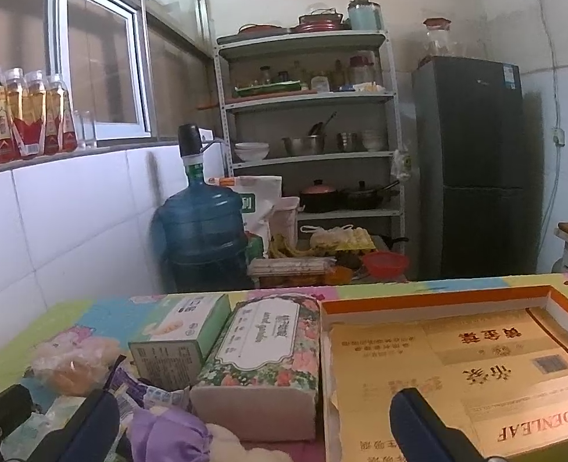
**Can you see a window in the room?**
Yes, on the left.

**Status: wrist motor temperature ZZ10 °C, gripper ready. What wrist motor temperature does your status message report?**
ZZ10 °C

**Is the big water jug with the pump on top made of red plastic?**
No, the big water jug is blue.

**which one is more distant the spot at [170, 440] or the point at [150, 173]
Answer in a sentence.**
The point at [150, 173] is more distant.

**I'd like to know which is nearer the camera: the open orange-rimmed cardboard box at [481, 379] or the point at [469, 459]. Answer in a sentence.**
That would be the point at [469, 459].

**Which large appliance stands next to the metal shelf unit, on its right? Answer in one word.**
Refrigerator

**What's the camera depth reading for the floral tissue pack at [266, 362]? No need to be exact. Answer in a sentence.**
The camera is 230 millimetres from the floral tissue pack at [266, 362].

